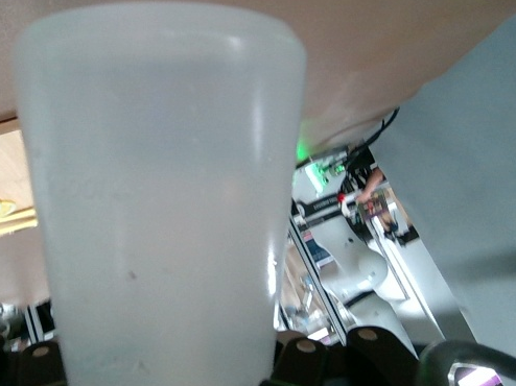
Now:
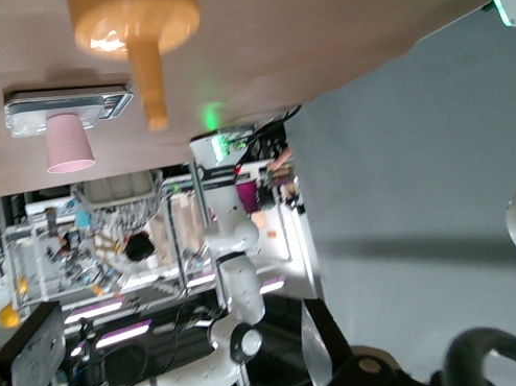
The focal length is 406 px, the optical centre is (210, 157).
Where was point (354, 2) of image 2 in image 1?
out of view
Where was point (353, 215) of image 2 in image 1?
[482, 227]
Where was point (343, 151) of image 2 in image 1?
[448, 158]
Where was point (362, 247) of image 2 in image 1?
[506, 263]
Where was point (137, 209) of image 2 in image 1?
hidden
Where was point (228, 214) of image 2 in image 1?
[345, 248]
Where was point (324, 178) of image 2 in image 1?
[432, 193]
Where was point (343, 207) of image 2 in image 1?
[465, 220]
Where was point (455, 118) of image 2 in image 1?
out of view
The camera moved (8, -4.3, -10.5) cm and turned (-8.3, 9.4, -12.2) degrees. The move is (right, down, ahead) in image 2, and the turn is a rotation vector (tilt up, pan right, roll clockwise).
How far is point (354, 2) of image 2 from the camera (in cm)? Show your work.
Match in image 1: out of view, so can't triangulate
Depth by eye ≈ 57.1 cm
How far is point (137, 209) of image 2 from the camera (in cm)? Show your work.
Match in image 1: hidden, so can't triangulate
Depth by eye ≈ 259.6 cm
